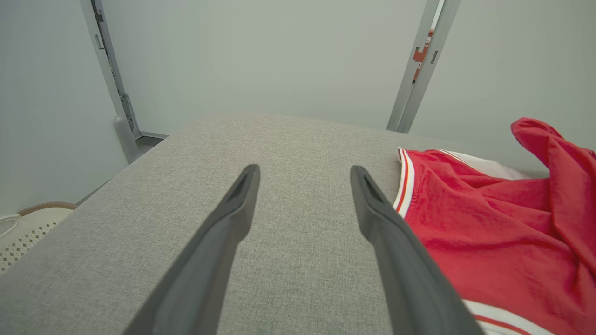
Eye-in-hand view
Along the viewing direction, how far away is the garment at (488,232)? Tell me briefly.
Estimated at 8.4 in.
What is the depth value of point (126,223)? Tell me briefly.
Close to 9.0 in.
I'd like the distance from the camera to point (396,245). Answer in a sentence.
I'd say 2.6 in.
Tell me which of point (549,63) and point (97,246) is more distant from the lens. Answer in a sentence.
The more distant is point (549,63).
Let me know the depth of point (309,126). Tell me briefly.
Somewhere near 17.4 in.
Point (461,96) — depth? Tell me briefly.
Around 27.0 in.
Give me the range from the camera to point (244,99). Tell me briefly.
About 31.5 in.
